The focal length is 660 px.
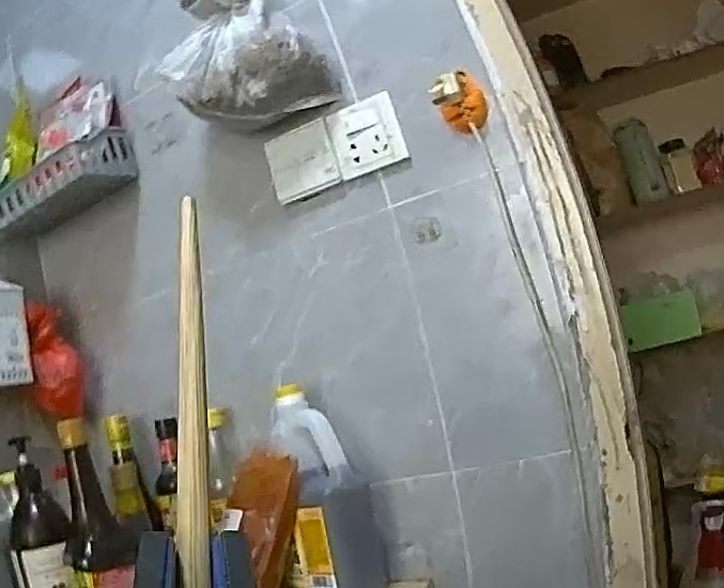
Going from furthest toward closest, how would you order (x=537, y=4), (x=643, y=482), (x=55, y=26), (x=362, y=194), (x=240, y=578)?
(x=537, y=4)
(x=55, y=26)
(x=362, y=194)
(x=643, y=482)
(x=240, y=578)

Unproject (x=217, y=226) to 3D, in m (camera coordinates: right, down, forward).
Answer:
(-0.185, -0.090, 0.840)

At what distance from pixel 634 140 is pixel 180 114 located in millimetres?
1486

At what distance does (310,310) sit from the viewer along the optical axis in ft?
2.565

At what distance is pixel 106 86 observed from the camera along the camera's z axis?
2.943ft

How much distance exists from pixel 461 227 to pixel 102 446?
2.013ft

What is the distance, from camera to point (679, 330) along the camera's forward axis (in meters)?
1.670

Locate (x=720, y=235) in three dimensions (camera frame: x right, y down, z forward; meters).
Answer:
(1.091, -0.202, 1.762)

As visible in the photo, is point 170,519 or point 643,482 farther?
point 170,519

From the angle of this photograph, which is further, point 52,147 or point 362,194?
point 52,147

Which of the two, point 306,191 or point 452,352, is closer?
point 452,352

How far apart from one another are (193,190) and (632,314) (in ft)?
4.362

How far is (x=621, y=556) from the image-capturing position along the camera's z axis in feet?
2.088

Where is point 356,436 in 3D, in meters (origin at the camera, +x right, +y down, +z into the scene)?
(-0.004, 0.164, 0.753)

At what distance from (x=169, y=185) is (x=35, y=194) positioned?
7.55 inches

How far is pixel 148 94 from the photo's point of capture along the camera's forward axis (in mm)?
896

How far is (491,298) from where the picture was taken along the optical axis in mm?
701

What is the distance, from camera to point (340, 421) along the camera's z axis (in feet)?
2.498

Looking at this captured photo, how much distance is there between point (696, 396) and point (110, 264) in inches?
65.25

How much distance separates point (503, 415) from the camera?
690 millimetres

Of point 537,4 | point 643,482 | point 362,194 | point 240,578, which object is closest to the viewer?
point 240,578

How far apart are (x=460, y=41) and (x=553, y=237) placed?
9.57 inches

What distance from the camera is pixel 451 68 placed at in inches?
28.39
